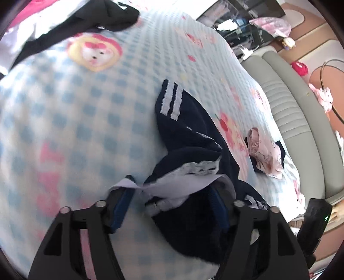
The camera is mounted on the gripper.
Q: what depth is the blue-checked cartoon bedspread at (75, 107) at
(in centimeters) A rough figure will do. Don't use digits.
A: eleven centimetres
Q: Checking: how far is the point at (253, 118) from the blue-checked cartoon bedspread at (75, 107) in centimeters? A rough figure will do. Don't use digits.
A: fifty-nine centimetres
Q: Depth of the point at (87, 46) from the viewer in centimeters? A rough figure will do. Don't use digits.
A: fourteen centimetres
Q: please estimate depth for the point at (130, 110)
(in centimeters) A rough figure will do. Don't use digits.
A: fifteen centimetres
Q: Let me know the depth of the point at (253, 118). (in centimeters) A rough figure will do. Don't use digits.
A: forty-seven centimetres
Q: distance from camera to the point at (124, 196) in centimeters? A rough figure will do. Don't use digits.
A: eight centimetres
